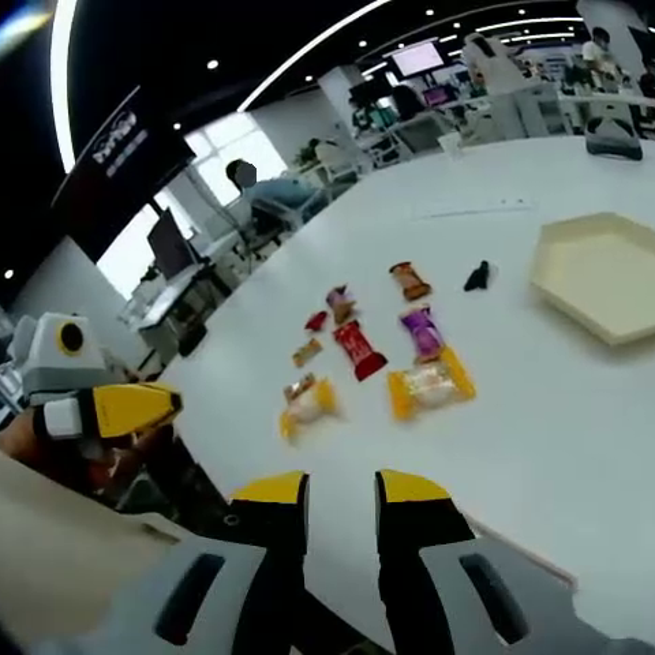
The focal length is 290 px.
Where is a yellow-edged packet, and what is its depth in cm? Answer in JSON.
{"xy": [438, 382], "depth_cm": 23.4}
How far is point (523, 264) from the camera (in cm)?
29.8
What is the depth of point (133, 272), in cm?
344.0
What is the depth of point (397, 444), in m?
0.231
